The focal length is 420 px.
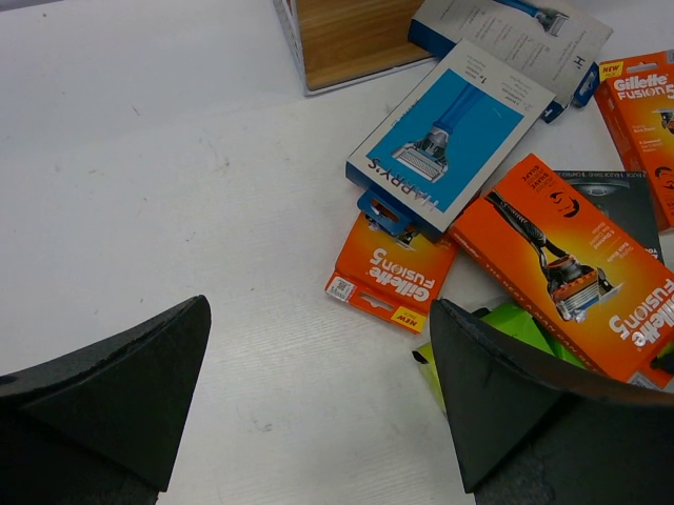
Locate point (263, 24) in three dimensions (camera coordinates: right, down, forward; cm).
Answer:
(-8.7, -28.7, 50.6)

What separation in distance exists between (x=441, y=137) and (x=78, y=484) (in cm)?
38.2

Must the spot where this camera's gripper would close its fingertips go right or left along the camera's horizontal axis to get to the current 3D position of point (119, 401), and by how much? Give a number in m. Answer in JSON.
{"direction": "left", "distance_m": 0.041}

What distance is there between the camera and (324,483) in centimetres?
36.3

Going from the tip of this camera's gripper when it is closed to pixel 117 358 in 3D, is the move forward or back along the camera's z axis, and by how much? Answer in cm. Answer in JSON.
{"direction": "back", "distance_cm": 6.1}

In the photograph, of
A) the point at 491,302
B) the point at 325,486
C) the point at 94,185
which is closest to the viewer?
the point at 325,486

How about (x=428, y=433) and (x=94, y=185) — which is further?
(x=94, y=185)

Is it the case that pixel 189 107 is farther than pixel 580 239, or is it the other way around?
pixel 189 107

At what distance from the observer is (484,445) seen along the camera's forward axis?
0.314 feet

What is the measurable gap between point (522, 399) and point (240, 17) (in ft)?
1.847

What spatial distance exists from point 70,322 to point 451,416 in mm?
416

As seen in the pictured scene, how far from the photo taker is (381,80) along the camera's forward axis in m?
0.478

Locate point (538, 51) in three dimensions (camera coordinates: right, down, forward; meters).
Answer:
(0.216, -0.219, 0.434)

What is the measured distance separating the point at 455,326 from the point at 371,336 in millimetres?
284

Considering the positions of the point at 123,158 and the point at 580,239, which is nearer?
the point at 580,239

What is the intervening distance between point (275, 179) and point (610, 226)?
1.039 feet

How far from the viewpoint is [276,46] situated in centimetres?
49.6

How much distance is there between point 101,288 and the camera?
420 mm

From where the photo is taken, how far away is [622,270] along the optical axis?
1.074ft

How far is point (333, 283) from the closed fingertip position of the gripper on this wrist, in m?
0.245

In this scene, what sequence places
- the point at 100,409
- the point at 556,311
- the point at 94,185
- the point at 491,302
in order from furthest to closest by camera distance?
the point at 94,185, the point at 491,302, the point at 556,311, the point at 100,409

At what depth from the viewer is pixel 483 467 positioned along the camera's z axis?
9.7cm

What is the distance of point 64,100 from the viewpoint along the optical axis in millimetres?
485

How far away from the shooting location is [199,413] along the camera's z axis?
383 mm

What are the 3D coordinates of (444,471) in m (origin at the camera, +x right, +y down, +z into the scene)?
(0.097, 0.189, 0.362)

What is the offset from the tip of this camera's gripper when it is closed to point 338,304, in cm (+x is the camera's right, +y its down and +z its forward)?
(0.9, 2.9, 25.8)

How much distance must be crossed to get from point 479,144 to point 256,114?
0.811 feet
